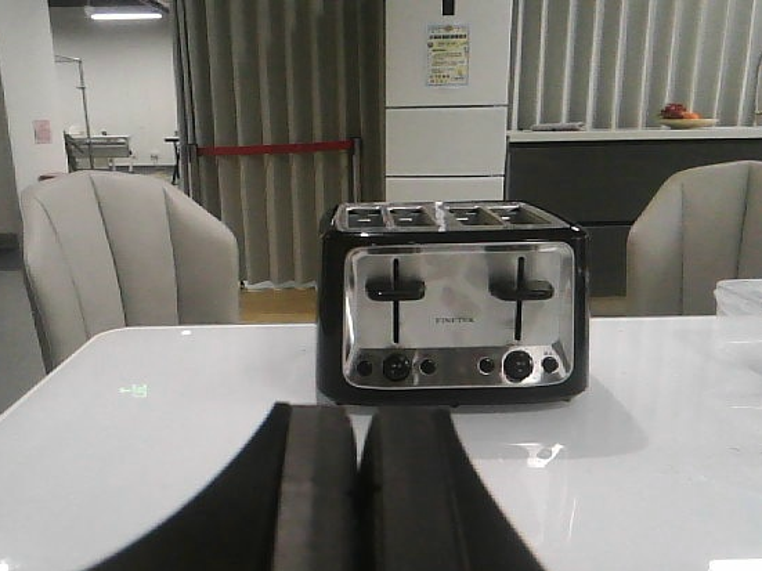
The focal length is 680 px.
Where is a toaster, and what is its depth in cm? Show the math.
Position in the image: (454, 303)
Edge pixels: (318, 303), (587, 303)
Size in the image = 587 - 318 = 269 px
Real size ≈ 24.8 cm
Depth = focal length · real size / size in the image = 680 · 24.8 / 269 = 62.7 cm
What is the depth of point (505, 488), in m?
0.51
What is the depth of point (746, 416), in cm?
62.6
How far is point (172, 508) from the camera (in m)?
0.50
